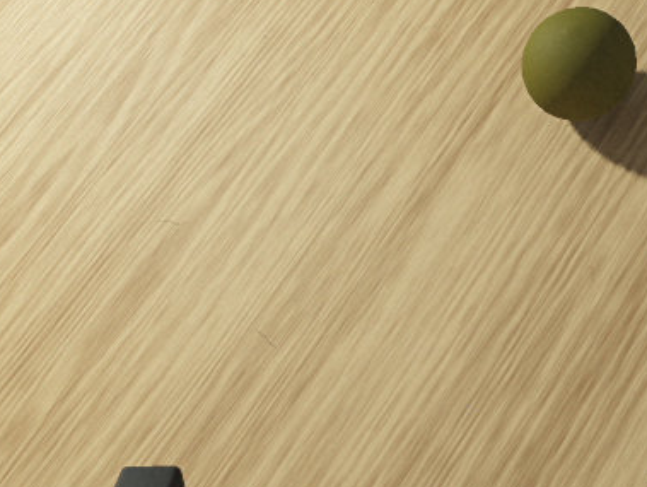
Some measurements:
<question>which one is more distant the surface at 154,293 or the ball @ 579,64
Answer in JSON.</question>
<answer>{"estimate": "surface at 154,293"}</answer>
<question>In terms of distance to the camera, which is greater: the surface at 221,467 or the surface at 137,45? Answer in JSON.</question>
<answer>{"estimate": "surface at 137,45"}</answer>
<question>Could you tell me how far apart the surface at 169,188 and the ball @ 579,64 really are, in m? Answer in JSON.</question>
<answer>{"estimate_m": 0.199}</answer>
